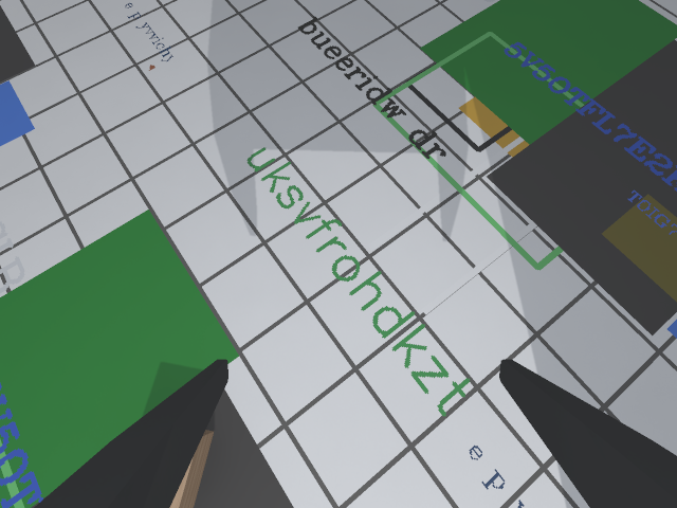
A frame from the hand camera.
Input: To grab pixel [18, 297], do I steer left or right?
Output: Left
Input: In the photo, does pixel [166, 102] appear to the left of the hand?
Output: Yes
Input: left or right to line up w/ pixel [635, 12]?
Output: Right
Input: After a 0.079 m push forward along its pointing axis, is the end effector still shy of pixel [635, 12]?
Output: Yes
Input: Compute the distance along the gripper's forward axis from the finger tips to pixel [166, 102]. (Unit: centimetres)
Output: 12.5 cm
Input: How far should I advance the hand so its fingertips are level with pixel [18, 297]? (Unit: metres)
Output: 0.063 m
